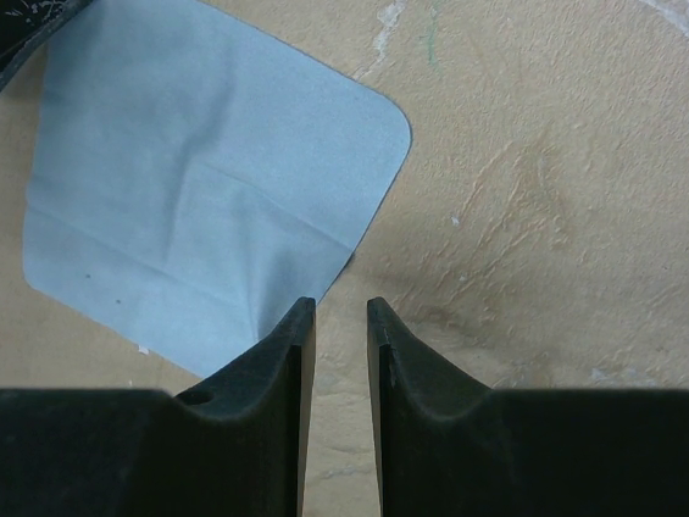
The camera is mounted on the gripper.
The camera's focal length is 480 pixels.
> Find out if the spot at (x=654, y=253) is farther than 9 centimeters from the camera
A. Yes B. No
A.
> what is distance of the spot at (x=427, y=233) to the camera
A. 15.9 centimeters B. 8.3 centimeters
A.
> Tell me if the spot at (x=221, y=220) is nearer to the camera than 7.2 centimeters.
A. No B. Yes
A.
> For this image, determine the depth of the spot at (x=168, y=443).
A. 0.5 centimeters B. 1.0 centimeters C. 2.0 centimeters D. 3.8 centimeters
D.
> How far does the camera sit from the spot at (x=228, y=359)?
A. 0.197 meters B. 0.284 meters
A.
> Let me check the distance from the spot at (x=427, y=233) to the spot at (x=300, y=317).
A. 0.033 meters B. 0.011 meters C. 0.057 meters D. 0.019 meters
C.
